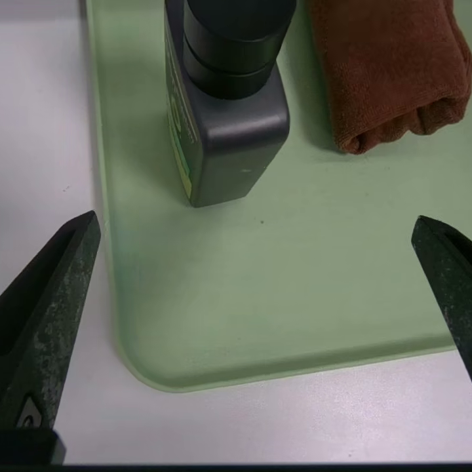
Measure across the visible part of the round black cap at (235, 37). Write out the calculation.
Physical span ≈ 3.0 cm
Opposite edges: (185, 37), (284, 37)
Apparent span = 284 - 185 = 99 px
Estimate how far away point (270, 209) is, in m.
0.25
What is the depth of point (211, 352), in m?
0.23
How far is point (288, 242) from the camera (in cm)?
24.9
